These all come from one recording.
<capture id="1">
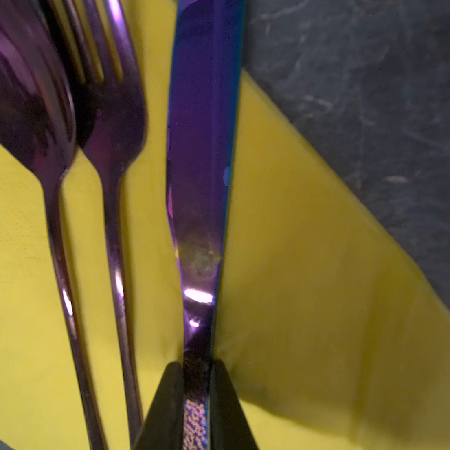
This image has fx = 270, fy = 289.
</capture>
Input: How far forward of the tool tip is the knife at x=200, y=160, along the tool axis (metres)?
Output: around 0.011 metres
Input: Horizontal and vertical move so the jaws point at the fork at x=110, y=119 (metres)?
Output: left by 0.023 metres, up by 0.078 metres
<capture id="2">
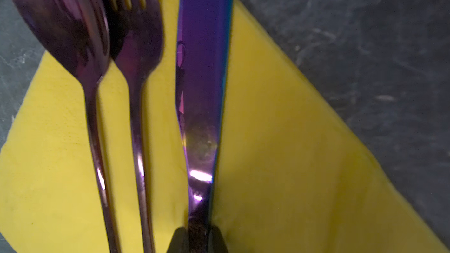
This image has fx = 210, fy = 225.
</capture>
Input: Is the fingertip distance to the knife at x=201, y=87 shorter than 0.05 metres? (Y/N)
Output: N
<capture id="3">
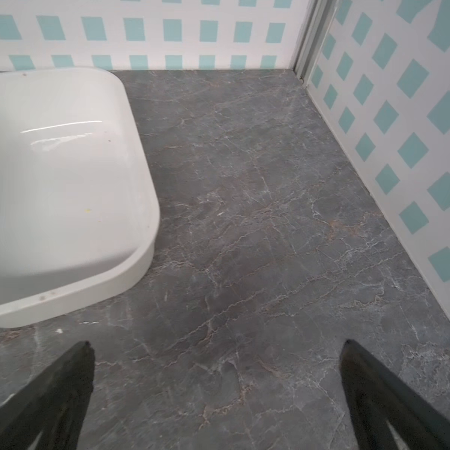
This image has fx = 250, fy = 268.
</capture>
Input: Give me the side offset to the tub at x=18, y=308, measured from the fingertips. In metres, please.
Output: left by 0.113 metres
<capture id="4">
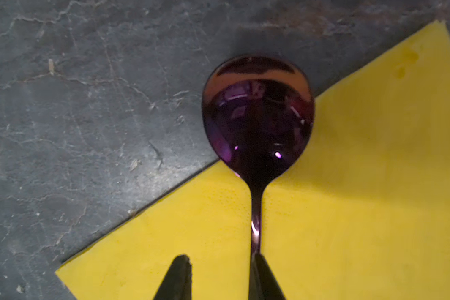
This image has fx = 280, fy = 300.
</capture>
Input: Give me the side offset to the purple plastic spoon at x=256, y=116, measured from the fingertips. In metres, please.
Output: right by 0.014 metres
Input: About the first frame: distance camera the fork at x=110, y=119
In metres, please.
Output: around 0.078 metres
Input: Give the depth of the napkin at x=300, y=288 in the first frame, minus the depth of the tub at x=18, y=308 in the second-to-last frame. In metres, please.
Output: -0.069 metres
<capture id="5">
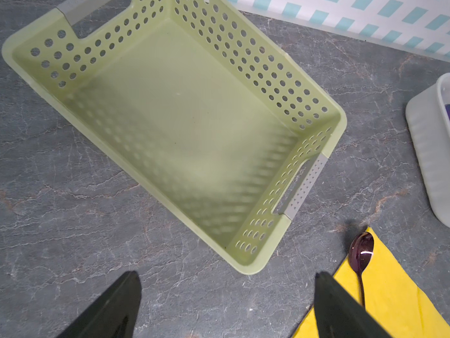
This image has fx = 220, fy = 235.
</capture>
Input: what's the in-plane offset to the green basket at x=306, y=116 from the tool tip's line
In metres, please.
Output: right by 0.113 metres, up by 0.008 metres
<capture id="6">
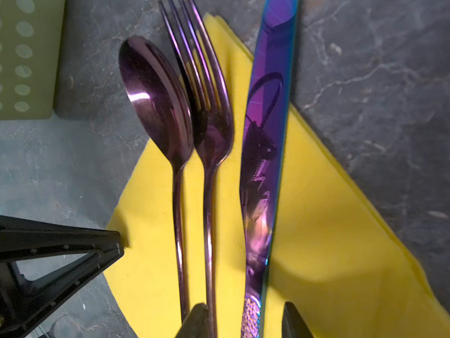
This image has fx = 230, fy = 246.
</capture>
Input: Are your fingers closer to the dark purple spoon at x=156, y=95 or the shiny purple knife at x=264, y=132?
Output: the shiny purple knife
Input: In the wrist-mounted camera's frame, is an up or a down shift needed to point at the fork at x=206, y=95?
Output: up
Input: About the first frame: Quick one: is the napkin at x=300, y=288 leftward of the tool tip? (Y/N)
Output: N
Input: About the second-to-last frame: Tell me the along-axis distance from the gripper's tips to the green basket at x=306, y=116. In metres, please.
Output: around 0.225 metres
